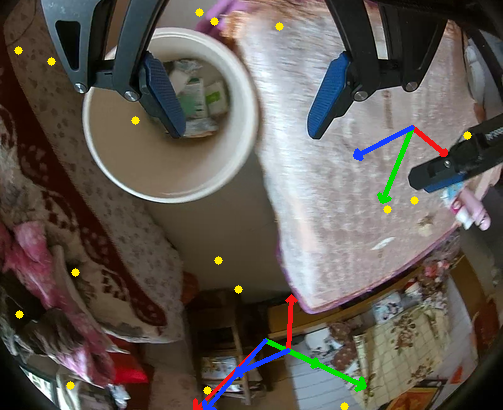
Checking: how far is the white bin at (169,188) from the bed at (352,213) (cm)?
The distance is about 29.9 centimeters.
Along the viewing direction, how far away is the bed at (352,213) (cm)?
Around 26.7 centimeters.
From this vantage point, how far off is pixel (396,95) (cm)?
Its depth is about 16.1 centimeters.
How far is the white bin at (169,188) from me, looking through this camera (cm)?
Its depth is about 31.1 centimeters.
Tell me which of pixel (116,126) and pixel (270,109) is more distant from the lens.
My answer is pixel (116,126).
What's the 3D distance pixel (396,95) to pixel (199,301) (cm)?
That's roughly 150.9 centimeters.
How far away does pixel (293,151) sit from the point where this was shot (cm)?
The depth is 19.4 centimeters.
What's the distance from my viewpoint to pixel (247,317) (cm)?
Roughly 133.1 centimeters.
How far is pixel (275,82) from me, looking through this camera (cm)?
It's 15.2 centimeters away.
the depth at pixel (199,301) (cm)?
Pixel (199,301) sits about 120.5 centimeters away.
